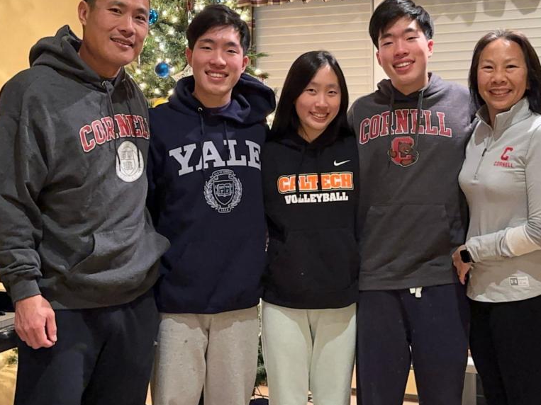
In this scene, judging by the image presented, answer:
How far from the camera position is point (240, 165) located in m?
1.93

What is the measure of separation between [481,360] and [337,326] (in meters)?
0.46

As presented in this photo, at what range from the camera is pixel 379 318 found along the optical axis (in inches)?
75.3

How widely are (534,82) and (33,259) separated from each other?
1472 millimetres

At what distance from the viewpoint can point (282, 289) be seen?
190 cm

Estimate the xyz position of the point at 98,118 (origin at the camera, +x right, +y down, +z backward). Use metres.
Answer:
(-0.45, -0.22, -1.72)

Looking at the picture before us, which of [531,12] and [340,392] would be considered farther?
[531,12]

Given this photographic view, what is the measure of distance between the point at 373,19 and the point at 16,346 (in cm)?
153

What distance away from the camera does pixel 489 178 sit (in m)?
1.85

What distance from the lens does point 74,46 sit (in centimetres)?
181

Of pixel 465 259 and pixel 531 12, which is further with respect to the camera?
pixel 531 12

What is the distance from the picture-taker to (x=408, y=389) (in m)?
3.54

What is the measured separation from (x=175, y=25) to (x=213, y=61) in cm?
130

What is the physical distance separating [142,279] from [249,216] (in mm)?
368

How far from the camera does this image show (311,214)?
1.92 metres

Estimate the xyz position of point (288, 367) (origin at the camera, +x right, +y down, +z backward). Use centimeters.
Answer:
(5, 49, -192)

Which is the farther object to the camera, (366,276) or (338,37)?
(338,37)

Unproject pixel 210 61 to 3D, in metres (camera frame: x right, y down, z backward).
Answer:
(-0.18, -0.41, -1.90)

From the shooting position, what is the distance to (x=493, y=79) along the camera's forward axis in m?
1.88

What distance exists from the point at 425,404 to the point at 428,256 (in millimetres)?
443

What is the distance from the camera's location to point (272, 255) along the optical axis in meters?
1.94
